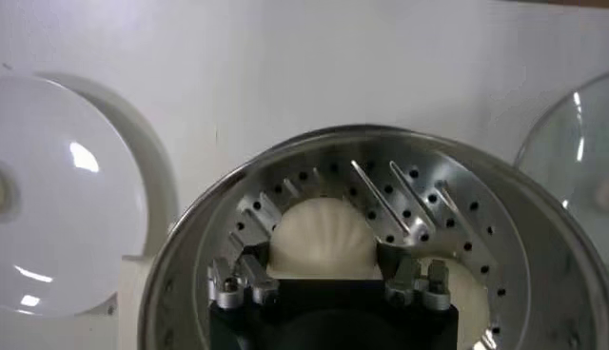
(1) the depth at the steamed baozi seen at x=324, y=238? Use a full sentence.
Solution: The camera sees the steamed baozi seen at x=324, y=238 at a depth of 22.5 centimeters.
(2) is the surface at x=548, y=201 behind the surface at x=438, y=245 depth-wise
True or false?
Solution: False
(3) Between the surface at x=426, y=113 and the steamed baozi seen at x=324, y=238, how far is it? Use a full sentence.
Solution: From the steamed baozi seen at x=324, y=238 to the surface at x=426, y=113 it is 23.3 centimeters.
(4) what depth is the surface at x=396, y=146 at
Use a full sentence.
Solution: Seen from the camera, the surface at x=396, y=146 lies at a depth of 23.4 centimeters.
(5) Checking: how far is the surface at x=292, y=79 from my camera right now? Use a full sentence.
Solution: The distance between the lens and the surface at x=292, y=79 is 37.6 centimeters.
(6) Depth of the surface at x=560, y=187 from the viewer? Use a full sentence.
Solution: In this image, the depth of the surface at x=560, y=187 is roughly 38.1 centimeters.
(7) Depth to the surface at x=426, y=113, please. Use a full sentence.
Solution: The distance from the camera to the surface at x=426, y=113 comes out to 37.5 centimeters.
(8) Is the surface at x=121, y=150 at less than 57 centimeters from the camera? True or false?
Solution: True
